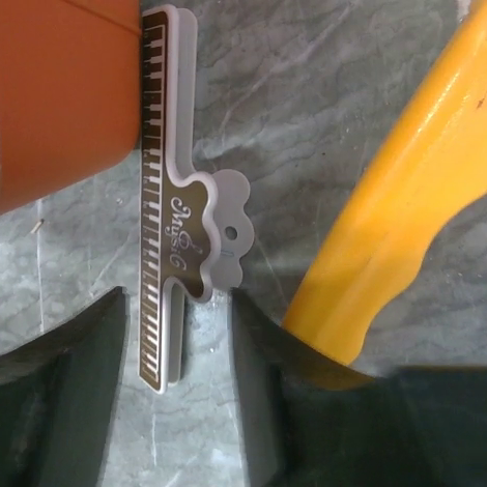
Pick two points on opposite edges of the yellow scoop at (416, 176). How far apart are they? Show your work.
Physical size ≈ 2.3 cm
Edge pixels: (378, 151), (464, 207)
Apparent size = √((464 - 378)² + (207 - 151)²) = 103 px
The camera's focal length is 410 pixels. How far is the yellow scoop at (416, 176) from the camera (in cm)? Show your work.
Distance from the camera = focal length · physical size / apparent size = 410 · 2.3 / 103 = 9.2 cm
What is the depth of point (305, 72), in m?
0.13
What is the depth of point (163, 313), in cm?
16.3
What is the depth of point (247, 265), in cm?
15.1
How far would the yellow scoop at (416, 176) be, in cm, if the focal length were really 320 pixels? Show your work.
Distance from the camera = focal length · physical size / apparent size = 320 · 2.3 / 103 = 7.1 cm
